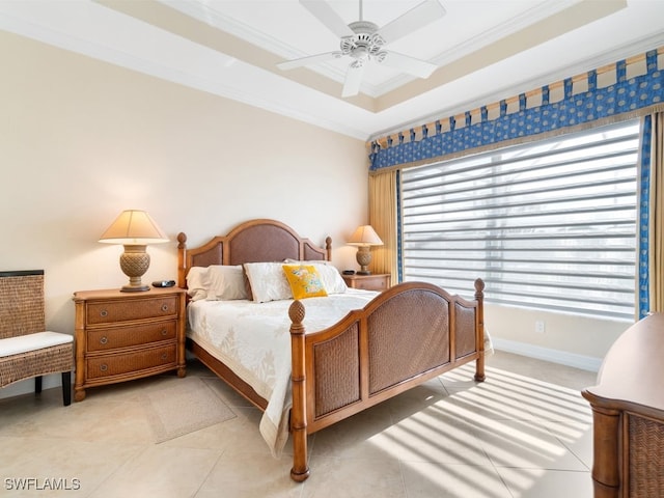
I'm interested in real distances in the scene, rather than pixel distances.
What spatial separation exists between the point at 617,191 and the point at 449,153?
1.67 meters

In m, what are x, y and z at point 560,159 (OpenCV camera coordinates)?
(2.25, -0.88, 3.23)

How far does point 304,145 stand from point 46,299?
304 cm

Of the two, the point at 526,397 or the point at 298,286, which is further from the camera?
the point at 298,286

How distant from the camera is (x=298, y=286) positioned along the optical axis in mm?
3080

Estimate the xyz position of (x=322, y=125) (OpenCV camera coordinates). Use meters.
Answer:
(-0.13, -1.65, 4.37)

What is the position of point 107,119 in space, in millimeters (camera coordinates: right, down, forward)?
(-1958, -1126, 2863)

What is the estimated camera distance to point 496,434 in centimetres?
200

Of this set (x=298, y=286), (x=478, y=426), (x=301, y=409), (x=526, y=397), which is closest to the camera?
(x=301, y=409)

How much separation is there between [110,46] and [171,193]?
1.29 m

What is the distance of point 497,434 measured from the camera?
2.00 metres

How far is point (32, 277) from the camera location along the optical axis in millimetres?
2488

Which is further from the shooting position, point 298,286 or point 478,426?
point 298,286

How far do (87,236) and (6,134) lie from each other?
2.93 ft

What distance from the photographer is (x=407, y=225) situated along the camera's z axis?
4613 millimetres

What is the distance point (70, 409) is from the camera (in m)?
2.30

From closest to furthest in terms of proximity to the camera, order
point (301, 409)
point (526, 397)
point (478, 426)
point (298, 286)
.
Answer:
1. point (301, 409)
2. point (478, 426)
3. point (526, 397)
4. point (298, 286)

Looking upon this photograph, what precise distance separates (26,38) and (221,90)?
1519 millimetres

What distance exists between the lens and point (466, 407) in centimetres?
234

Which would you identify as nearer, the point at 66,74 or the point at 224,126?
the point at 66,74

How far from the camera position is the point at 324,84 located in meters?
3.55

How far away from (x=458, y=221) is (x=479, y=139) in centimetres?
96

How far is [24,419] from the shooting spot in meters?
2.16
